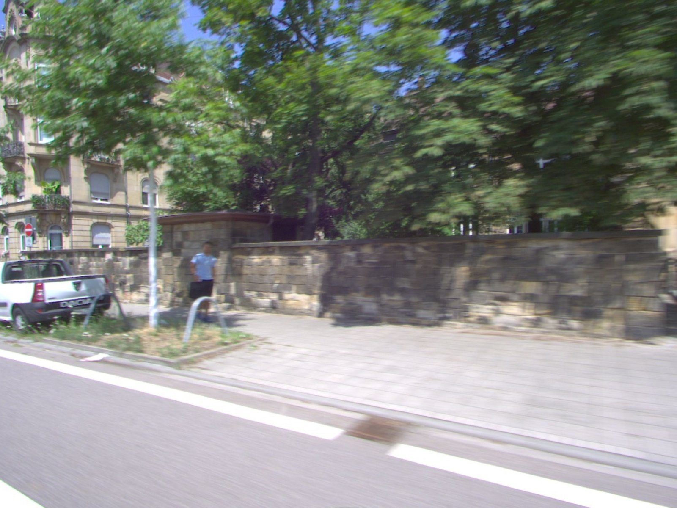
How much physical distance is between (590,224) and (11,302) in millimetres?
15036

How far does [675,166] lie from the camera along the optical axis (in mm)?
5901

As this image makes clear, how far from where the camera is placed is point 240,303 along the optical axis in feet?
36.5

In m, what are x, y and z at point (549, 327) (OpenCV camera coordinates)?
(3.66, 1.22, 7.11)

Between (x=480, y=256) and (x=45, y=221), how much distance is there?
32.5 m

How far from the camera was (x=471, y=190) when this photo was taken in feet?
24.5

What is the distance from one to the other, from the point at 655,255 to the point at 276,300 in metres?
7.70

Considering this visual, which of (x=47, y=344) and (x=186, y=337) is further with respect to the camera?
(x=47, y=344)

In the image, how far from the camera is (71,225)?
30389mm

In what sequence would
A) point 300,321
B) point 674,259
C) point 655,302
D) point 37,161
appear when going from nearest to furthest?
point 655,302 < point 300,321 < point 674,259 < point 37,161

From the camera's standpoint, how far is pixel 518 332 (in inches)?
291

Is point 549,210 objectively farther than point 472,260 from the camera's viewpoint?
No

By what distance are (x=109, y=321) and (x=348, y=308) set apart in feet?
16.8

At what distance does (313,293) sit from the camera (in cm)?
976

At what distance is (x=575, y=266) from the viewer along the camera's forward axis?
6905 mm

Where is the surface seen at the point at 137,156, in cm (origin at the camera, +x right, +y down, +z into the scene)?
(-306, -142, 640)

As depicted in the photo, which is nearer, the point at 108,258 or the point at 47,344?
the point at 47,344

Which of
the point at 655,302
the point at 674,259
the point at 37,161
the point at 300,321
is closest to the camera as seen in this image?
the point at 655,302

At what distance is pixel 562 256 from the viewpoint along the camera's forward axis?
23.0 ft

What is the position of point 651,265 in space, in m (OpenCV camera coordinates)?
(4.82, 0.17, 6.30)

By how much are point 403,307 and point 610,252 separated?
3.78 m

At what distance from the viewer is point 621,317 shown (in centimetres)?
656

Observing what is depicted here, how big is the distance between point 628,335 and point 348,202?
66.4 feet
